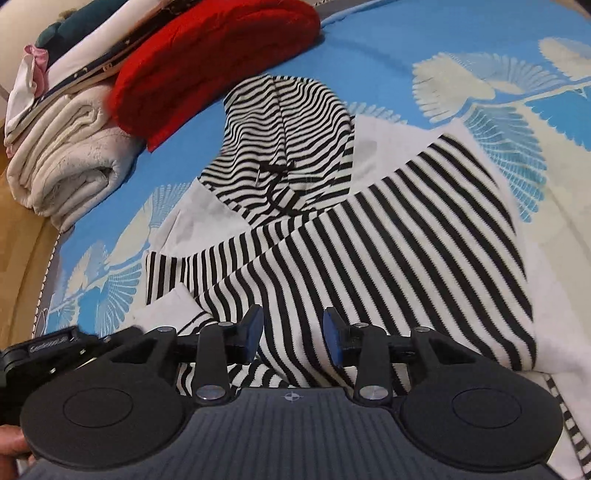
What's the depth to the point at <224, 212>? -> About 34.6 centimeters from the camera.
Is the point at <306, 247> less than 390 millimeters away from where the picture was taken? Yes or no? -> yes
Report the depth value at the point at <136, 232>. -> Somewhere near 46.4 centimeters.
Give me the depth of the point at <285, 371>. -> Looks like 21.5 centimeters.
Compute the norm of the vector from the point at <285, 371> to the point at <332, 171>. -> ~21.3 centimeters
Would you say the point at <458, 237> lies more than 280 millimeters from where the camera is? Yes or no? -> no
